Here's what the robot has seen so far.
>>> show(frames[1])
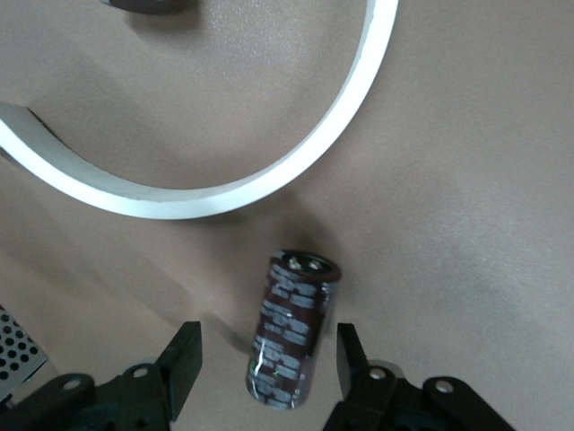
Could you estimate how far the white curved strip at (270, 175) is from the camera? Approx. 0.133 m
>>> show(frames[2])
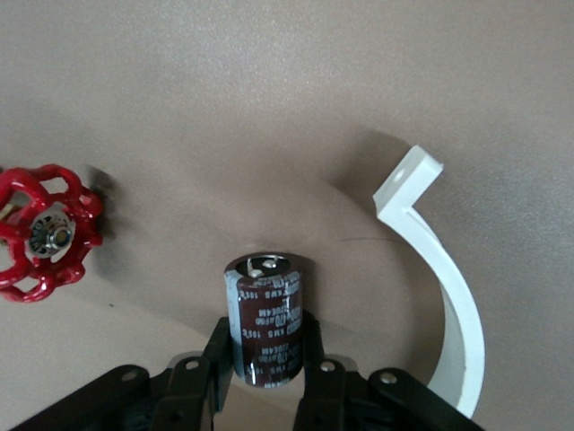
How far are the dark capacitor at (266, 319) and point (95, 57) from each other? Approx. 0.118 m
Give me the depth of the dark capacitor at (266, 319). Approx. 0.130 m
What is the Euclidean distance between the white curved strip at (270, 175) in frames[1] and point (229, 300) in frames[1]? Approx. 0.066 m
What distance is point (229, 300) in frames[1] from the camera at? Approx. 0.163 m
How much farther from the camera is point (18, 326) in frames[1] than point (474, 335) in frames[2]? 0.039 m
